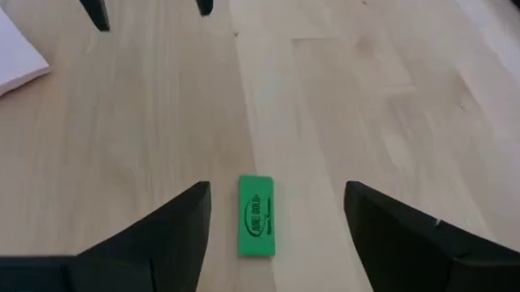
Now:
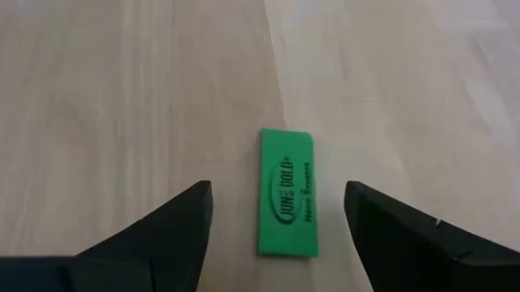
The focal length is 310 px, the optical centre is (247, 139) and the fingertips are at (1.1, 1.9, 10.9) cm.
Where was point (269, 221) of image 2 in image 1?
[245, 235]
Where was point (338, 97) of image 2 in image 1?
[292, 151]
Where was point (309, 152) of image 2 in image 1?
[271, 190]
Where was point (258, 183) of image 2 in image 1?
[238, 212]
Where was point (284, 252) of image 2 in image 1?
[255, 254]
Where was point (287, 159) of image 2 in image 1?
[256, 196]
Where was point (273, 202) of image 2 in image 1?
[247, 223]
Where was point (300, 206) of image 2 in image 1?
[264, 225]
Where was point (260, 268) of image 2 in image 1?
[240, 265]
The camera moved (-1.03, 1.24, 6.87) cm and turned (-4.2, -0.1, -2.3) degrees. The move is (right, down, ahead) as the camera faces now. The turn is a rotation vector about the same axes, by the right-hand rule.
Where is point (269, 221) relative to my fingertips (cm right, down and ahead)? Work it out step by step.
In image 1: (245, 235)
Lens distortion: small
Corrected for the turn = (245, 235) rotated by (4.2, 0.1, 2.3) degrees = (242, 210)
Shift in x = 242 - 269 = -27 px
Pixels from centre = 242 - 247 = -5 px
Depth = (focal length × move right - pixels from centre × move ahead) / shift = (310 × (-1.03) - (-5) × 6.87) / (-27) = (-319.3 - (-34.35)) / (-27) = -284.95 / (-27) = 10.6 cm
Right of the camera = (x - centre x) × depth / focal length = (269 - 247) × 10.6 / 310 = 0.8 cm
Down from the camera = (y - centre y) × depth / focal length = (221 - 139) × 10.6 / 310 = 2.8 cm
From the fingertips = (right, down, depth) - fingertips = (0.8, 2.8, 10.6) - (1.1, 1.9, 10.9) = (-0.3, 0.9, -0.3) cm
Between the fingers? yes
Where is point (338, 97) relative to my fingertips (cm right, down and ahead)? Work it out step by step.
In image 1: (292, 151)
Lens distortion: small
Corrected for the turn = (292, 151) rotated by (4.2, 0.1, 2.3) degrees = (292, 130)
Shift in x = 292 - 338 = -46 px
Pixels from centre = 292 - 247 = 45 px
Depth = (focal length × move right - pixels from centre × move ahead) / shift = (310 × (-1.03) - 45 × 6.87) / (-46) = (-319.3 - 309.15) / (-46) = -628.45 / (-46) = 13.7 cm
Right of the camera = (x - centre x) × depth / focal length = (338 - 247) × 13.7 / 310 = 4.0 cm
Down from the camera = (y - centre y) × depth / focal length = (97 - 139) × 13.7 / 310 = -1.9 cm
From the fingertips = (right, down, depth) - fingertips = (4.0, -1.9, 13.7) - (1.1, 1.9, 10.9) = (2.9, -3.8, 2.8) cm
Between the fingers? no
